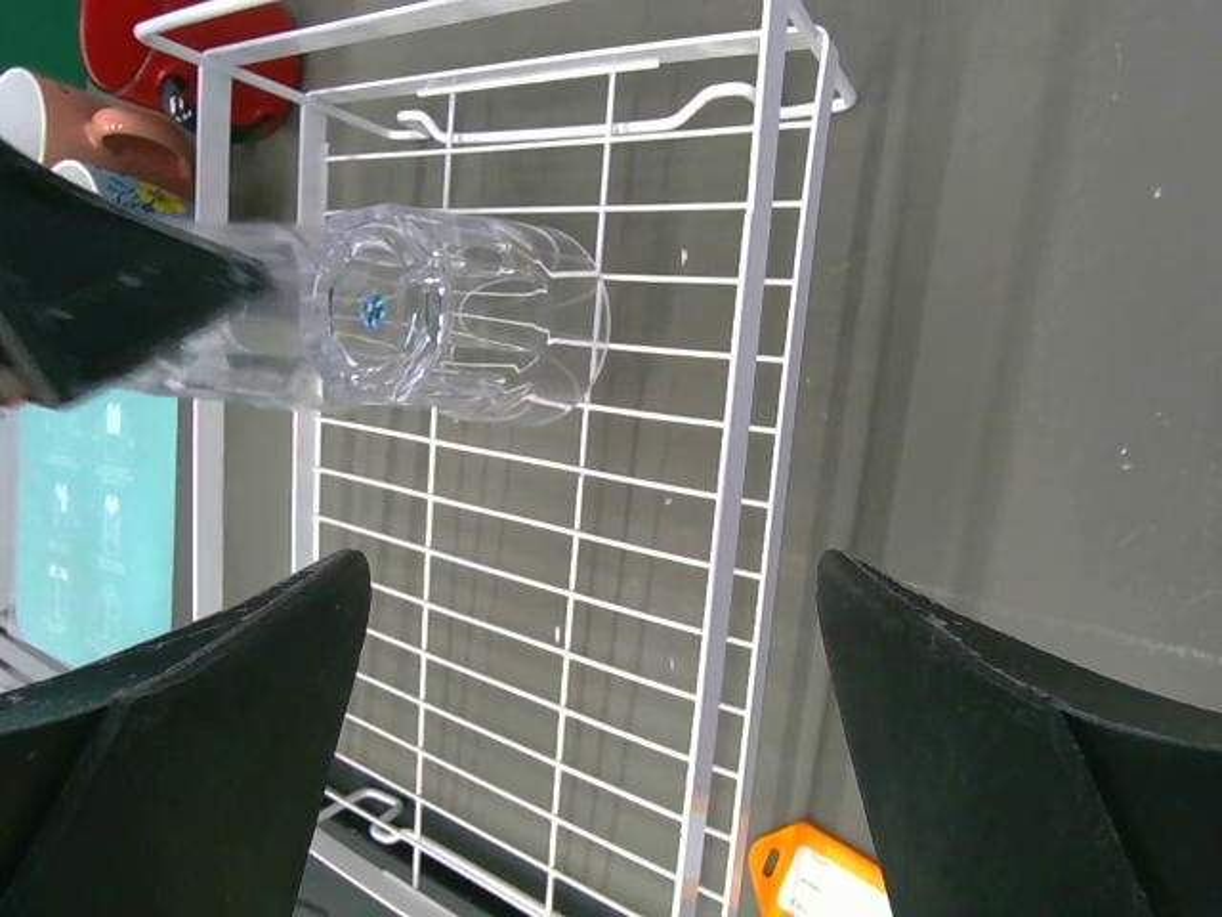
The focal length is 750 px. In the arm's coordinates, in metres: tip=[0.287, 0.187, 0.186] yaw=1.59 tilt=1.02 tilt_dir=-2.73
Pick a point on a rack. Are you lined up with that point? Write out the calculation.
Rack: at (506, 730)
Where the gripper would land if lowered straight down: (731, 543)
Gap right in the image ≈ -0.161 m
Gap up in the image ≈ -0.109 m
Image right, in the arm's axes = (cos(yaw), sin(yaw)) = (cos(1.59), sin(1.59)) = (-0.019, 1.000)
Image up, in the arm's axes = (-sin(yaw), cos(yaw)) = (-1.000, -0.019)
Move = gap right × image right + gap up × image up = -0.161 × (-0.019, 1.000) + (-0.109) × (-1.000, -0.019) = (0.112, -0.159) m
New position = tip + move = (0.287, 0.187) + (0.112, -0.159) = (0.399, 0.028) m
Length of the move = √(0.112² + (-0.159)²) = 0.194 m
Lined up (within 0.02 m)? 0.194 ≥ 0.02, so no
